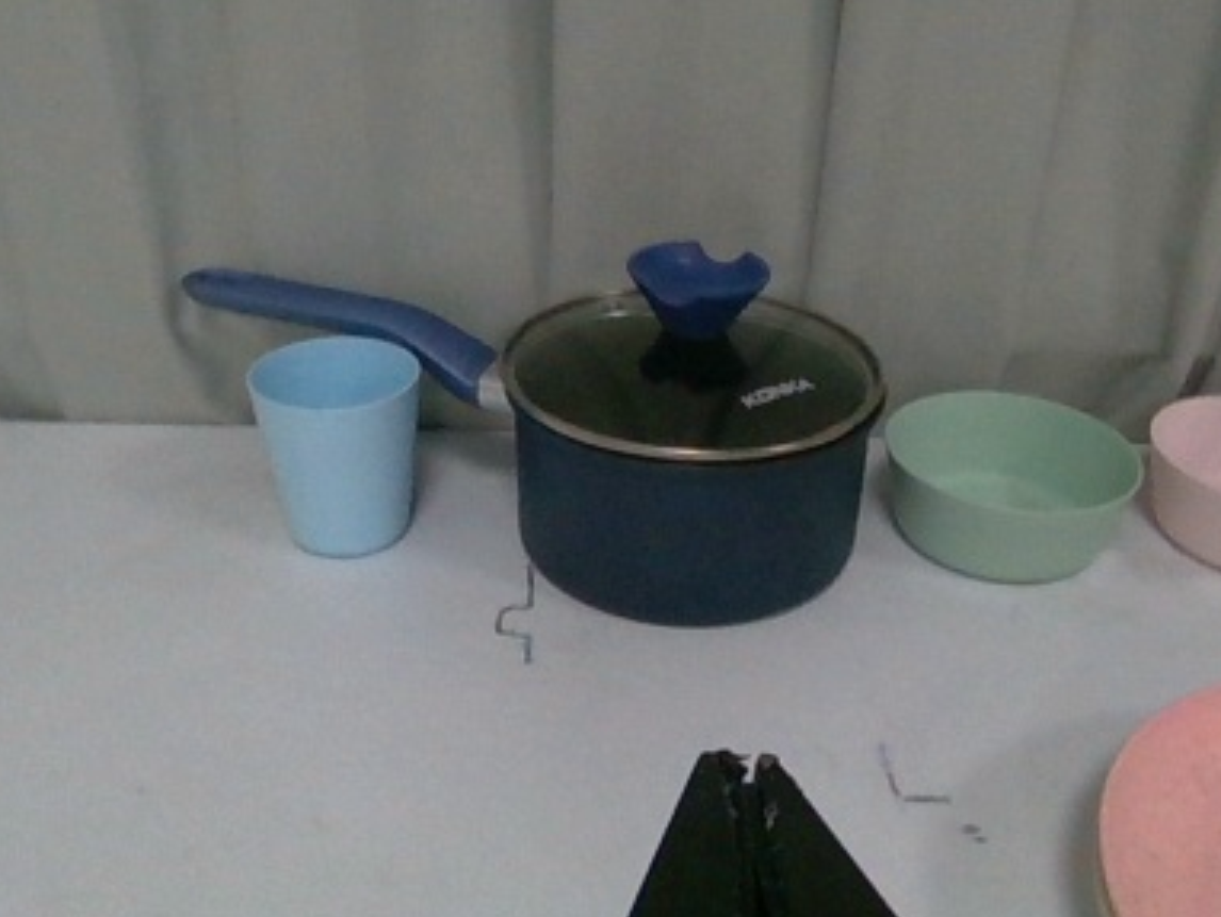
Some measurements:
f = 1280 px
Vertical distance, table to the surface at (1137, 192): 0.150 m
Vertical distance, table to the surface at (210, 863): 0.000 m
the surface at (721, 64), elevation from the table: 0.210 m
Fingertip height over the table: 0.261 m
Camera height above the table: 0.331 m
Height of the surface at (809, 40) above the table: 0.222 m
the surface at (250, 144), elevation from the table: 0.172 m
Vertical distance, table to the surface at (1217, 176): 0.163 m
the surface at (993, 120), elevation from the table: 0.189 m
